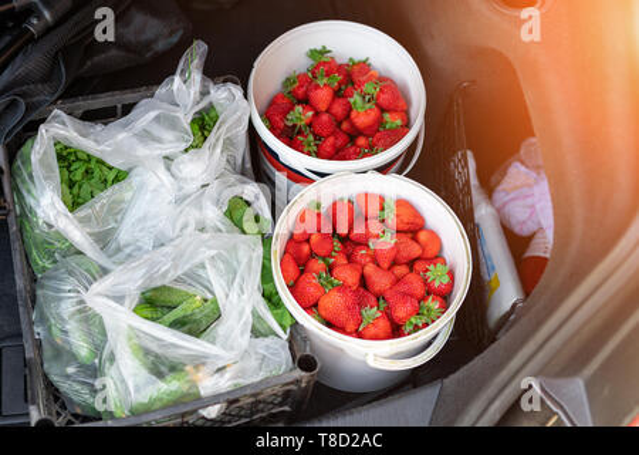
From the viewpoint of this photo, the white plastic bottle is 4 ft away.
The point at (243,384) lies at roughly 4 ft from the camera.
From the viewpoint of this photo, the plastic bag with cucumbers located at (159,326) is 4 ft away.
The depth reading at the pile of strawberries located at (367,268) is 4 ft.
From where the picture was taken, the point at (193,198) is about 4 ft away.
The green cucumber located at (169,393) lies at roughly 4 ft from the camera.
